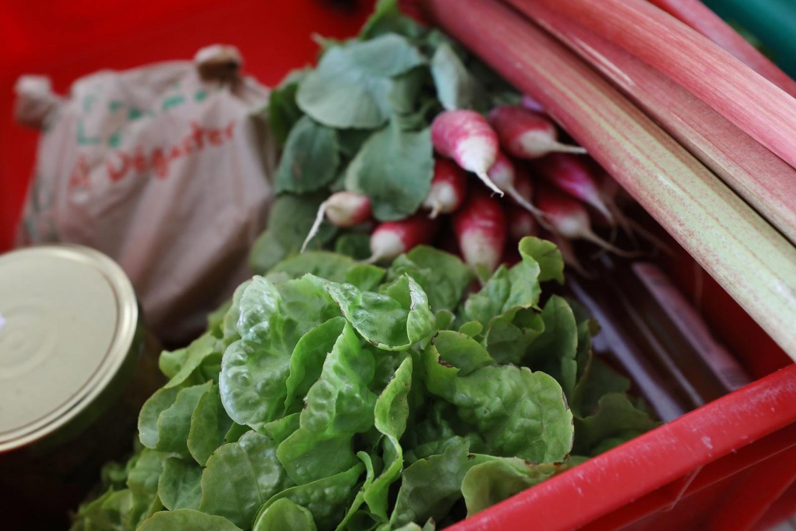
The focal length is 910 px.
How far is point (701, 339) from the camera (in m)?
0.42
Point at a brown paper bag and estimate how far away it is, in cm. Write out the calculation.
Position in the image: (154, 178)
Edge pixels: (92, 74), (226, 297)
Span in the image = √((226 - 92)² + (297 - 74)²) = 260 px
True span ≈ 14.4 cm
Distance = focal length · true span / span in the image = 910 · 14.4 / 260 = 50.4 cm
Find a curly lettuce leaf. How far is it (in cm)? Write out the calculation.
Position in the image: (332, 413)
Edge pixels: (303, 483), (359, 340)
Span in the image = √((359 - 303)² + (483 - 340)²) = 154 px
True span ≈ 5.2 cm
Distance = focal length · true span / span in the image = 910 · 5.2 / 154 = 30.7 cm
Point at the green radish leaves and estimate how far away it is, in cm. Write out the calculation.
Position in the image: (357, 81)
Edge pixels: (307, 113), (412, 46)
Span in the image = √((412 - 307)² + (113 - 46)²) = 125 px
True span ≈ 6.3 cm
Distance = focal length · true span / span in the image = 910 · 6.3 / 125 = 45.9 cm
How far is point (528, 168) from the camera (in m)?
0.45
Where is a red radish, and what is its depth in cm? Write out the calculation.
Position in the image: (527, 133)
Edge pixels: (489, 116), (582, 153)
Span in the image = √((582 - 489)² + (153 - 116)²) = 100 px
True span ≈ 4.6 cm
Distance = focal length · true span / span in the image = 910 · 4.6 / 100 = 41.9 cm
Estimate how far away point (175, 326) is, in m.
0.53
